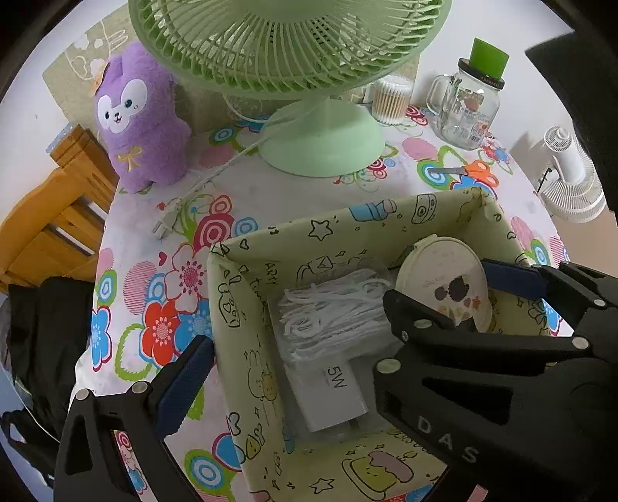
the white charger @ <328, 389> depth (millimetres):
148
shallower of pixel <461, 129> and pixel <194, 438>:
pixel <194, 438>
distance pixel <461, 129> to the white charger @ <328, 389> (millimetres):
375
